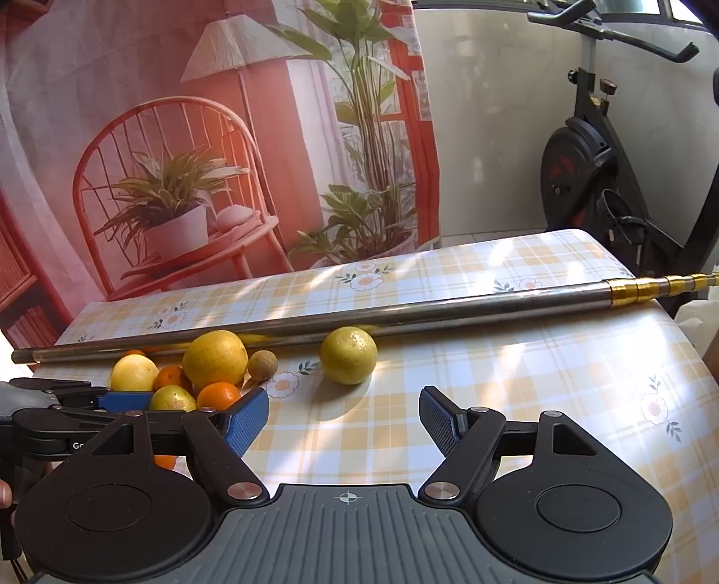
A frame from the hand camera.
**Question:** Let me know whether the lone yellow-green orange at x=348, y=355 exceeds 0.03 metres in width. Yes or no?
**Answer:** yes

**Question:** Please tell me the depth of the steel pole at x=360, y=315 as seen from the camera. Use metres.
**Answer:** about 0.303 metres

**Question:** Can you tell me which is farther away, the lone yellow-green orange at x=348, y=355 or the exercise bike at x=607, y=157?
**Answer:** the exercise bike

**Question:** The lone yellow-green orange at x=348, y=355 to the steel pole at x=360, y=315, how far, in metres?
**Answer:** about 0.056 metres

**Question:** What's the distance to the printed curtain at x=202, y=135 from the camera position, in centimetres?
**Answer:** about 55.4 centimetres

